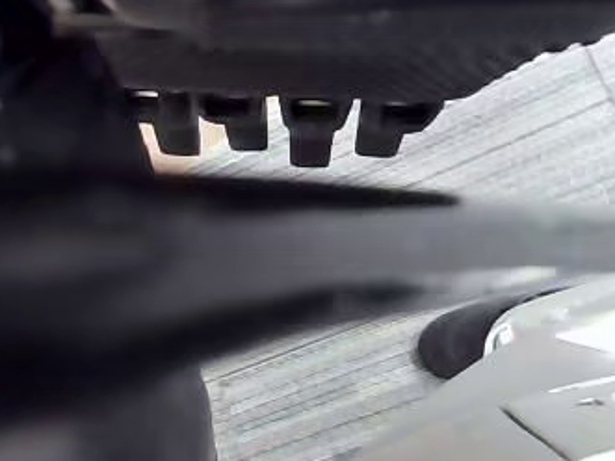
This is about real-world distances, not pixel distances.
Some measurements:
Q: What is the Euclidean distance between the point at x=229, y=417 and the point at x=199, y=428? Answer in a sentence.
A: The point at x=199, y=428 lies at a distance from the point at x=229, y=417 of about 59.4 cm.
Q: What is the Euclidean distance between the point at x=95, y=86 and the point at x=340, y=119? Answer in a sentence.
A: The point at x=340, y=119 lies at a distance from the point at x=95, y=86 of about 6.9 cm.
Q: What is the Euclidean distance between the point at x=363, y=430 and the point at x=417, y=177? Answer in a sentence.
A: The point at x=417, y=177 lies at a distance from the point at x=363, y=430 of about 28.0 cm.
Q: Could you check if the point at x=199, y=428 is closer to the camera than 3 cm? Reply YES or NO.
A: NO.
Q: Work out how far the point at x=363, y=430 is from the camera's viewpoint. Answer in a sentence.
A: The camera sees the point at x=363, y=430 at a depth of 59.6 cm.
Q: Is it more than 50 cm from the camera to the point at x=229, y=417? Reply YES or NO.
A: YES.
